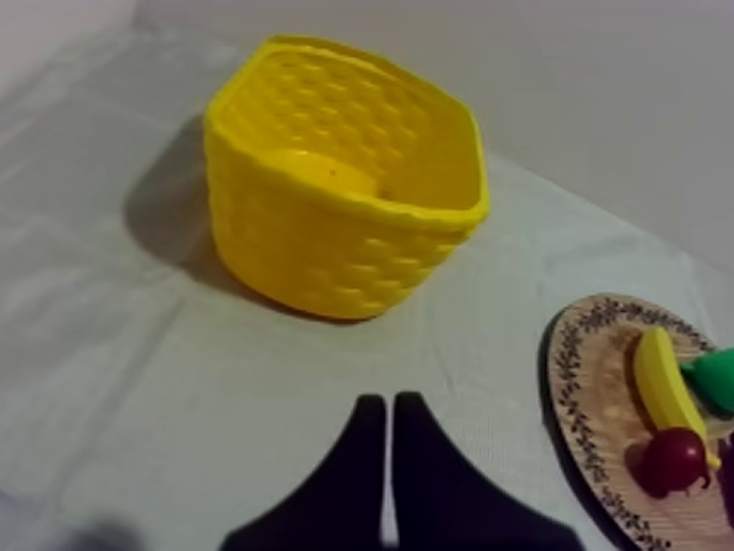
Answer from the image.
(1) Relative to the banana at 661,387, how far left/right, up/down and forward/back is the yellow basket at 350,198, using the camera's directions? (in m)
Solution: Left: 0.258 m / up: 0.137 m / back: 0.122 m
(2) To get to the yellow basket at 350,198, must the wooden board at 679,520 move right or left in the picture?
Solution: Left
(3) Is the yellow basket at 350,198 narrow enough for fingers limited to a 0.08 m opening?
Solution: No
